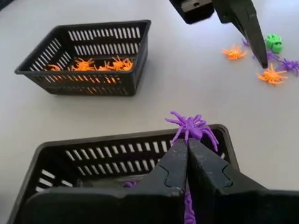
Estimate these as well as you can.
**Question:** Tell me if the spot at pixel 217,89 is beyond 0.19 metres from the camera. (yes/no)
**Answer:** yes

